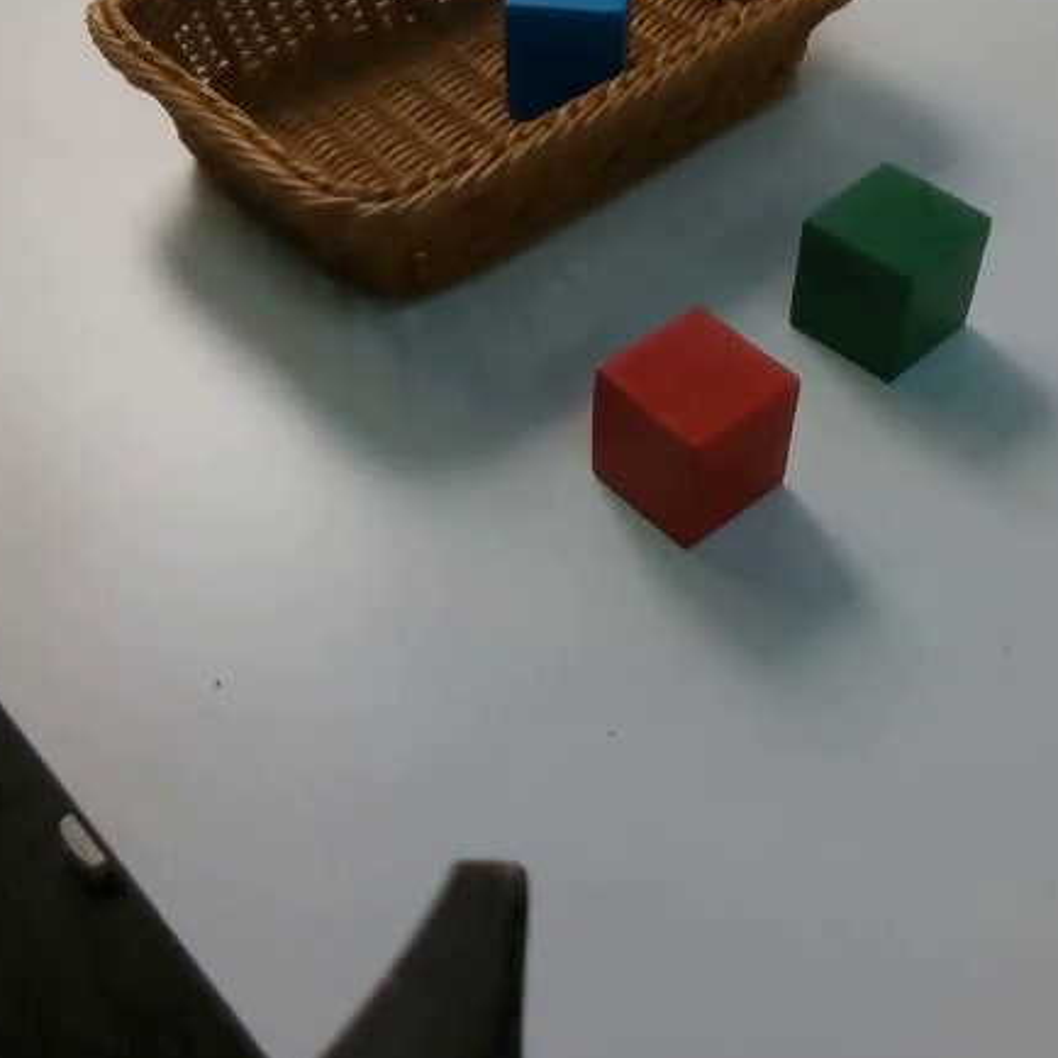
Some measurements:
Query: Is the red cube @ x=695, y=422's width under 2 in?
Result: no
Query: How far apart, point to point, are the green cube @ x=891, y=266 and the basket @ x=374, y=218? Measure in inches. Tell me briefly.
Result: ~7.1 in
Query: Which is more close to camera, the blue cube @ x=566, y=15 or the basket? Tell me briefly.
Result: Looks like the basket.
